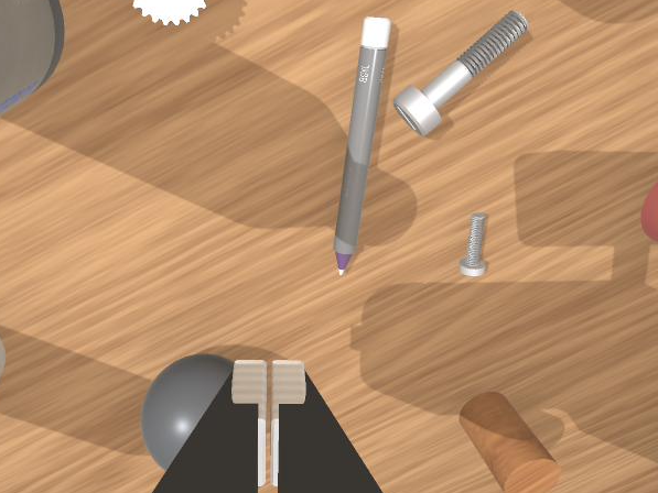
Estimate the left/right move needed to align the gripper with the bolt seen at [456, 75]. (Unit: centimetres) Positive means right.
7.0
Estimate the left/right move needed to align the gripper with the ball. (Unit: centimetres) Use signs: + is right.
-3.6
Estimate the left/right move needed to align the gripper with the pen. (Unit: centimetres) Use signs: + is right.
3.5
